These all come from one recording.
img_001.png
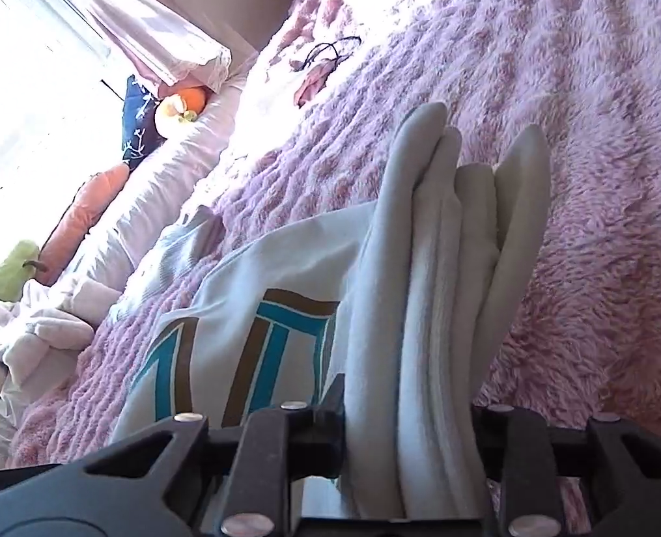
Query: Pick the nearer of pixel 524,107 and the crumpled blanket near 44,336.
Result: pixel 524,107
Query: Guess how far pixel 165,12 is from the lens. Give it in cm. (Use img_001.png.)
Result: 133.0
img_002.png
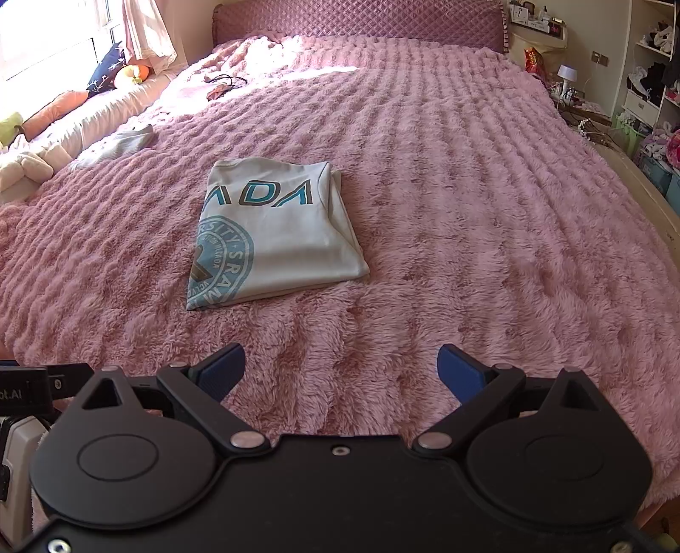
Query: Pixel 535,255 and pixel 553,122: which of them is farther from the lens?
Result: pixel 553,122
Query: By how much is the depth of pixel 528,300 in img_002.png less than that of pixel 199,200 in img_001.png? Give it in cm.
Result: 76.3
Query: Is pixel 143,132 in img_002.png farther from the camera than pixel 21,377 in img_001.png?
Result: no
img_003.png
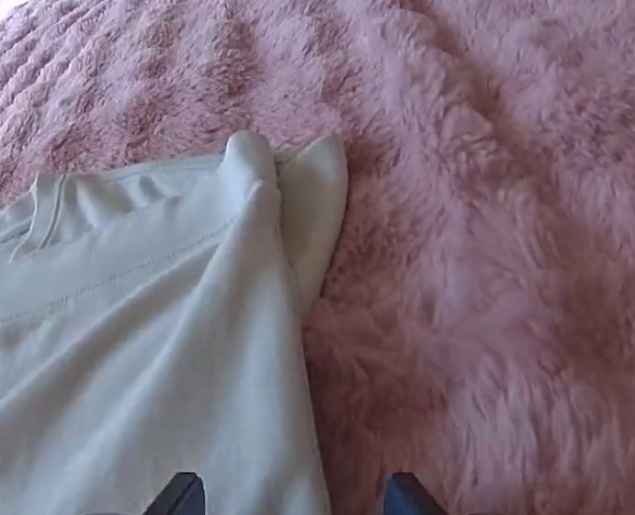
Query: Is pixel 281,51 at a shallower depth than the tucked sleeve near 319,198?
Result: no
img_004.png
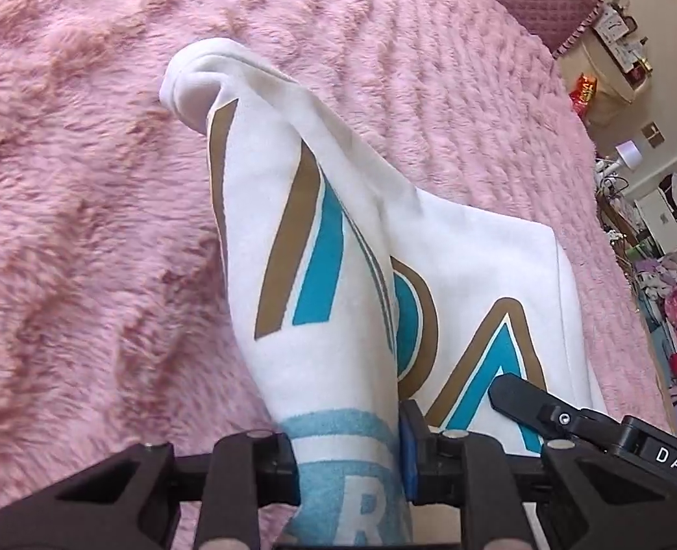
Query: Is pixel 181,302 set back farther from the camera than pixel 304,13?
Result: no
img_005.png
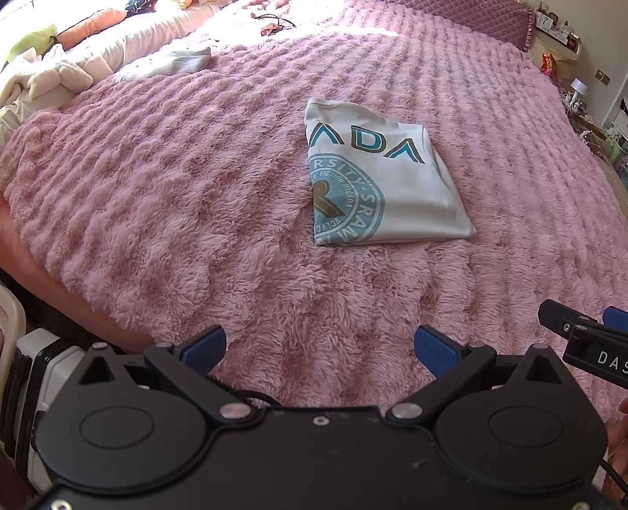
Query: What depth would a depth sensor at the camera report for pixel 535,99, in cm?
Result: 91.9
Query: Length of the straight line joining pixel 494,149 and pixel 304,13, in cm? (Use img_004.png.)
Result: 36.8
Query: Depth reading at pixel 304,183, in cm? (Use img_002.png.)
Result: 52.9
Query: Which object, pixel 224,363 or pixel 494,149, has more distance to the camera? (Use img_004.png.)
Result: pixel 494,149
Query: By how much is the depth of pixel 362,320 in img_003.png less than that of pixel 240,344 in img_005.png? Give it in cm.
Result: 8.0
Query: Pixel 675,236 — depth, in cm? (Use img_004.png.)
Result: 220.3
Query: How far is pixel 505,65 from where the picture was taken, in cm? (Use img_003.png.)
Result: 31.0
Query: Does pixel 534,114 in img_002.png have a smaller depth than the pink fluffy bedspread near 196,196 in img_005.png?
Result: no
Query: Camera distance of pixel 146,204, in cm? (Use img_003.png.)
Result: 35.6
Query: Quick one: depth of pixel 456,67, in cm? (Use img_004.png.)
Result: 89.0
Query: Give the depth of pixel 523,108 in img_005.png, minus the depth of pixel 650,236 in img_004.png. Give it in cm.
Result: -156.5
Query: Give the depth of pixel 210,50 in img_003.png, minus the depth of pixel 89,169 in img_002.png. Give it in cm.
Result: -23.0
